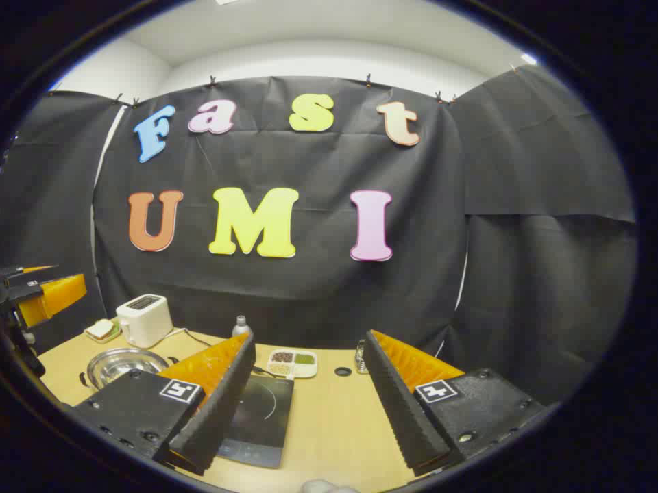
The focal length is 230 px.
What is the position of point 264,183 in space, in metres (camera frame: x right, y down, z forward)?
(-0.268, -0.306, 0.868)

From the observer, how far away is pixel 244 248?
84.6 centimetres

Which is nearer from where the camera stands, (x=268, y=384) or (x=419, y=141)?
(x=268, y=384)

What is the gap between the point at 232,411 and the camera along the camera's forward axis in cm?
6.8

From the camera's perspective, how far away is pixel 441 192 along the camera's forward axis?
870mm

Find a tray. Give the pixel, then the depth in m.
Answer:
(293, 363), 0.630 m

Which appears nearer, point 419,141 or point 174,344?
point 174,344

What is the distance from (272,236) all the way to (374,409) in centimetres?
78.3

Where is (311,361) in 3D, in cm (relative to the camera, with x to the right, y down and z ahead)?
(-5.0, 44.3, 65.1)

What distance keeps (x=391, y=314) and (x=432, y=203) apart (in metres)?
0.572

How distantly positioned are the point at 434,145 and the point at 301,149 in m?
0.630

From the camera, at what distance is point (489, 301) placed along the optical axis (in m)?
0.699

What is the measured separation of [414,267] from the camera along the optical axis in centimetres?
88.1

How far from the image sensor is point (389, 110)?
874 millimetres

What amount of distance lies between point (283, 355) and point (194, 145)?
1.090 meters

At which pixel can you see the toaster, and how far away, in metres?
(144, 320), 0.528 metres

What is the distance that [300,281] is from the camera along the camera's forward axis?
0.864m

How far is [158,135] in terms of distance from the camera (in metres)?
0.764
